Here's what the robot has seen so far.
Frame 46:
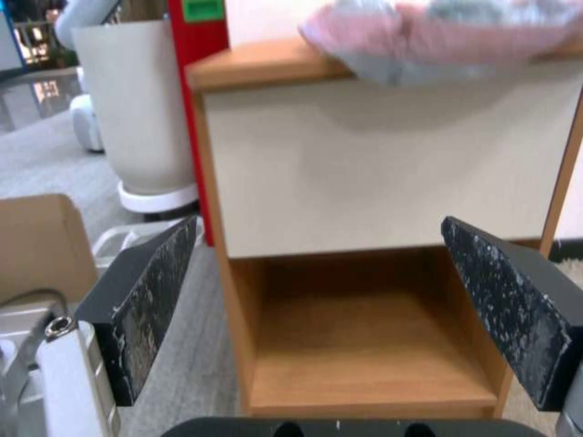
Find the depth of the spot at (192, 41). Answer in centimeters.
Approx. 71.7 cm
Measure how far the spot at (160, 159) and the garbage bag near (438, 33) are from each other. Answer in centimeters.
Approx. 87.3 cm
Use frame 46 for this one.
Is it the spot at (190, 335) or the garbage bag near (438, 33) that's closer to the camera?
The garbage bag near (438, 33)
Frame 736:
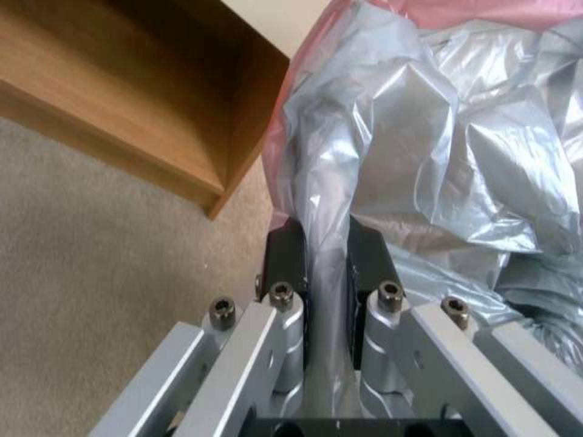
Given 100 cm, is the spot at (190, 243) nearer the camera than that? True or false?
True
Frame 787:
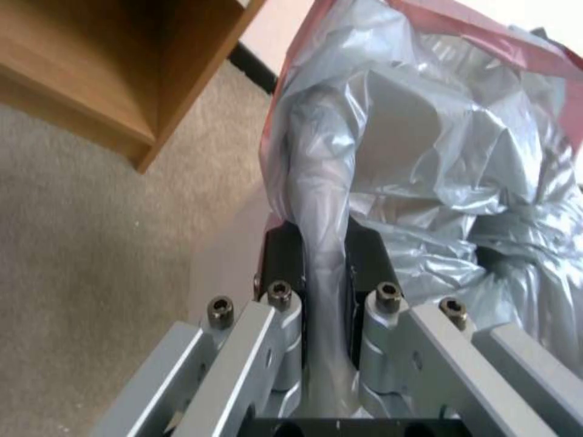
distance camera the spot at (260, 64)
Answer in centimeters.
Approx. 80.2 cm
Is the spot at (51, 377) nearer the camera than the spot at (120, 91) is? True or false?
True
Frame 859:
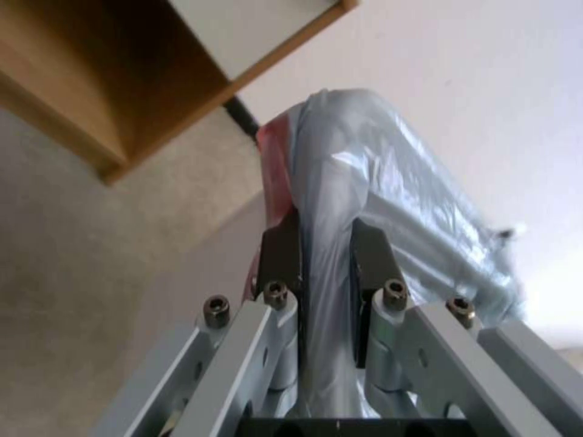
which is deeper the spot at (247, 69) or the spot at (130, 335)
The spot at (130, 335)
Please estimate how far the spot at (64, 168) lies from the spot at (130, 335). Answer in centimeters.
Approx. 21.1 cm
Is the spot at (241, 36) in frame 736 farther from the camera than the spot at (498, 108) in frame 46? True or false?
True
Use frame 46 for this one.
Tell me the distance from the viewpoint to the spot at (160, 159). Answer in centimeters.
Approx. 92.2 cm
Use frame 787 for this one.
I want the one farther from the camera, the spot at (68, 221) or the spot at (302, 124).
The spot at (68, 221)
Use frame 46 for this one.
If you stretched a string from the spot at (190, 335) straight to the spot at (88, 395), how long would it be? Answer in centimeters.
Approx. 65.1 cm
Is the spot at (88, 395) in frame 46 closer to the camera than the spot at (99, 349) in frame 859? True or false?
True
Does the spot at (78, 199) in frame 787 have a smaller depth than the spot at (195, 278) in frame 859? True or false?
True
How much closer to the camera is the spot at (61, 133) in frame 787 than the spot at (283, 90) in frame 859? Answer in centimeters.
42.2 cm
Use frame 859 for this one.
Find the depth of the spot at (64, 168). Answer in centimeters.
Approx. 42.7 cm
